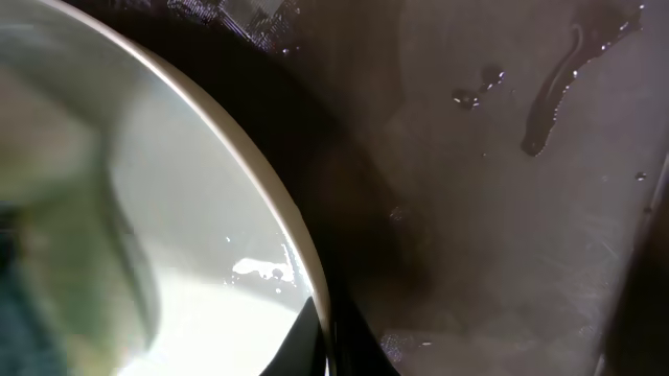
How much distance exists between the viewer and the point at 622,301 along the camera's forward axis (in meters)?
0.075

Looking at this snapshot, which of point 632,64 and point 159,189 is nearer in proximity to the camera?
point 632,64

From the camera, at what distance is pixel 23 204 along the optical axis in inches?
4.42

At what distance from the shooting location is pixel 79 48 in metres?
0.092

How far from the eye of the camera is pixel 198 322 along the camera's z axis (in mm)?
118

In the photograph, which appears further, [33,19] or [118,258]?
[118,258]

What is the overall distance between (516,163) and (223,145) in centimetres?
7.0

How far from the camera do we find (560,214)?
2.89 inches

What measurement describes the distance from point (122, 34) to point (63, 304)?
9.7 cm

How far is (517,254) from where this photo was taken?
0.260 feet

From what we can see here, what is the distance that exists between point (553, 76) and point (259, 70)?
6.5 cm

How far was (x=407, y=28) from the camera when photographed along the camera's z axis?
7.1cm

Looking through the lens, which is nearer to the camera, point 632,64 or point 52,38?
point 632,64

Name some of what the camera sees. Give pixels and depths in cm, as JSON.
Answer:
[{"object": "tray floor", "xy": [502, 187], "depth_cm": 7.6}]

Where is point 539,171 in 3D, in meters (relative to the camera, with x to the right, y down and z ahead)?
(0.045, -0.003, 0.072)

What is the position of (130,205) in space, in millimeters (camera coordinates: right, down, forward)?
(-66, 6, 110)

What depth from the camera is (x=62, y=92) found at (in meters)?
0.100

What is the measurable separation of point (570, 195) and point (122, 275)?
138mm
